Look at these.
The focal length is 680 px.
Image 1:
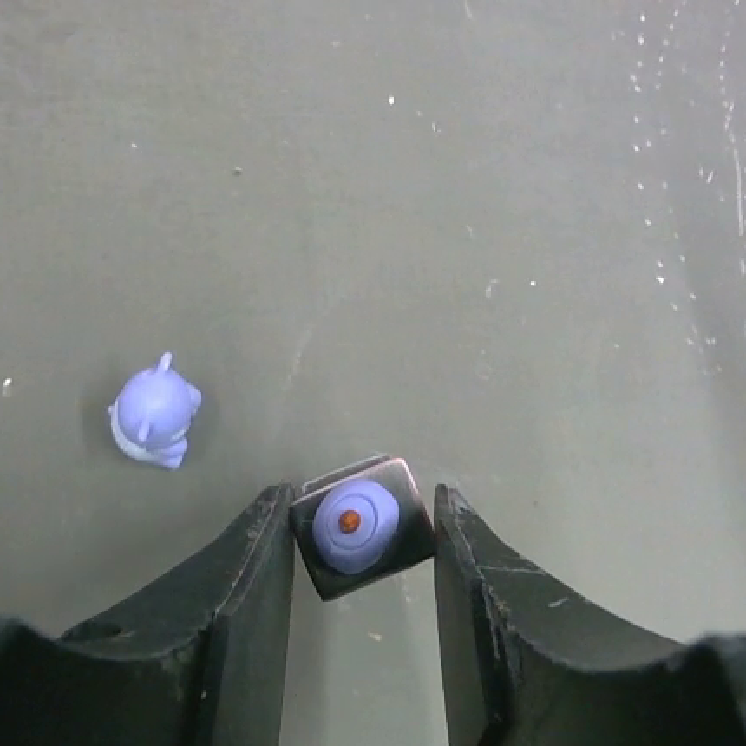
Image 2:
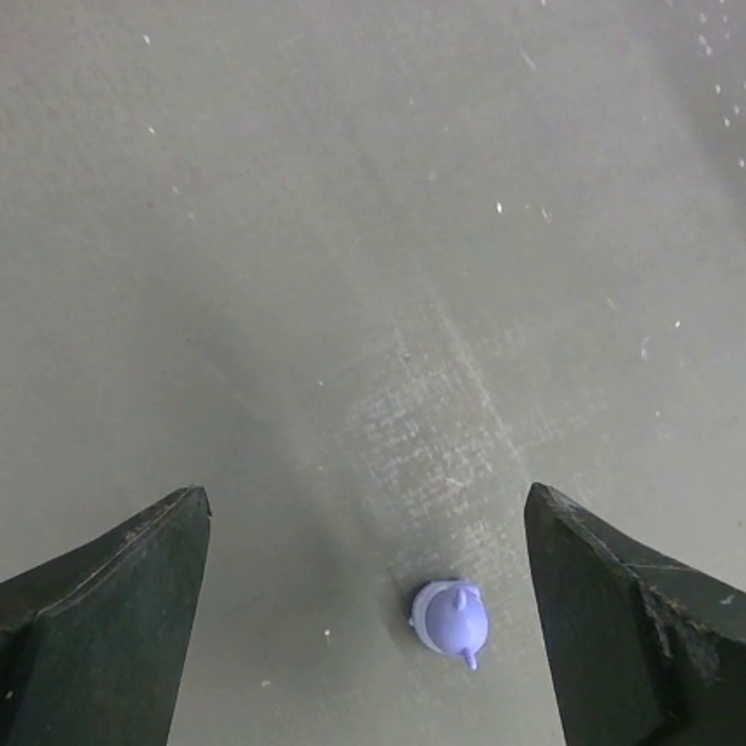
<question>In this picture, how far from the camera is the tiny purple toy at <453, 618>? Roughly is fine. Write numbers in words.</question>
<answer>one hundred eighty millimetres</answer>
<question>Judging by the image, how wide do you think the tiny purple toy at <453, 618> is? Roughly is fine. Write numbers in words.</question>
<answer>twenty-three millimetres</answer>
